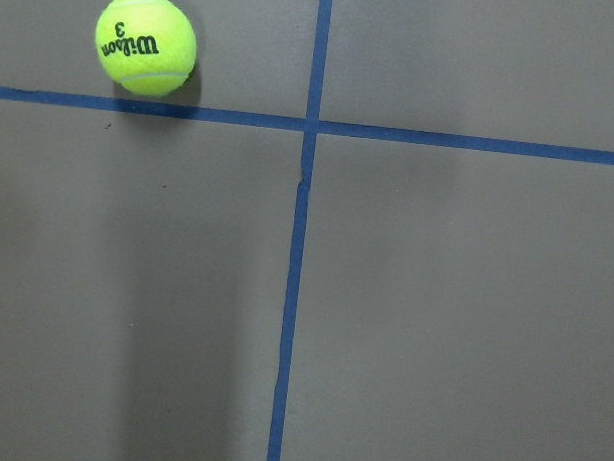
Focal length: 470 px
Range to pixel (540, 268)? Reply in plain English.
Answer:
Roughly 36.4 centimetres from the viewpoint.
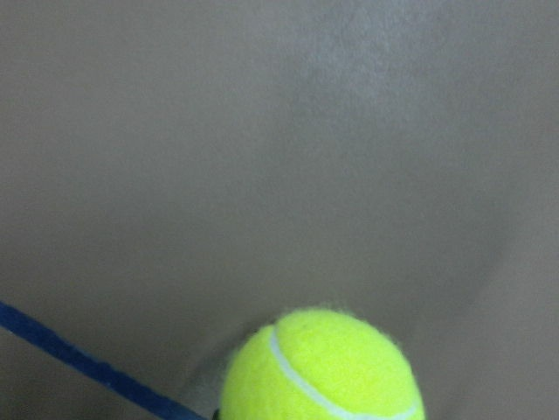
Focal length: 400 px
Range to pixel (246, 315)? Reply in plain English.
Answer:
Roughly 18.2 centimetres from the viewpoint.
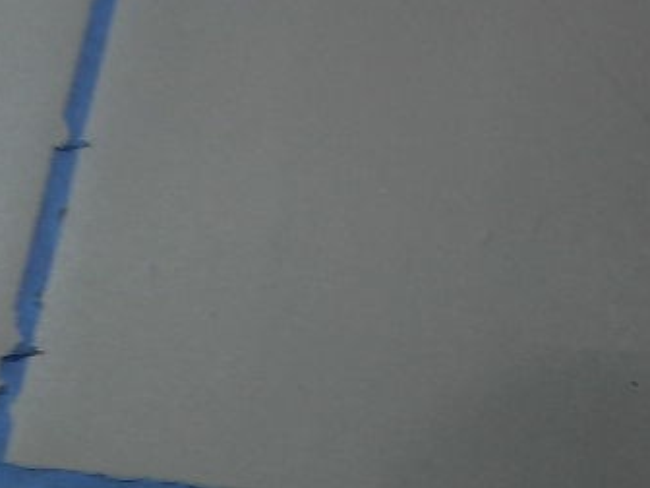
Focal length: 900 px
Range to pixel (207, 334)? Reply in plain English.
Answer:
Roughly 32.5 centimetres from the viewpoint.
